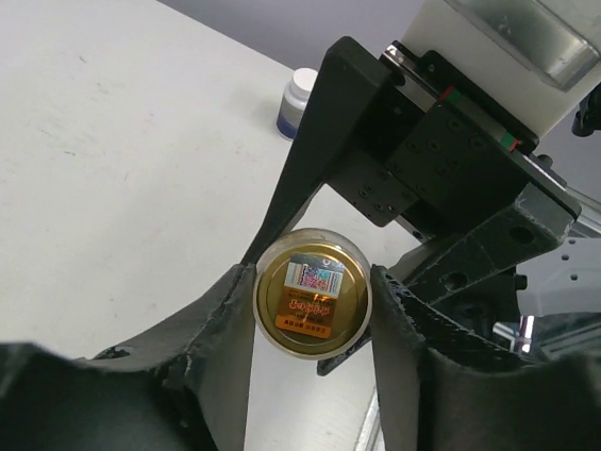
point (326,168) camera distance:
6.4 inches.
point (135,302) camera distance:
16.3 inches.
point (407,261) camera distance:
7.8 inches.
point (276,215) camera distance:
7.0 inches.
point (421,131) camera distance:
6.0 inches.
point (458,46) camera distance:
5.3 inches.
